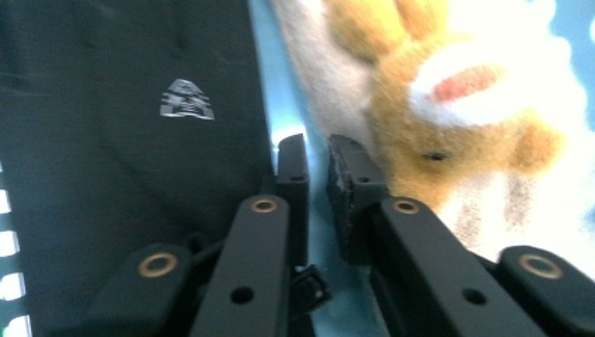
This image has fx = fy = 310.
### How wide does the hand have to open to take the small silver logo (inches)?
approx. 0.6 inches

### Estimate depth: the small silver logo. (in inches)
approx. 4.1 inches

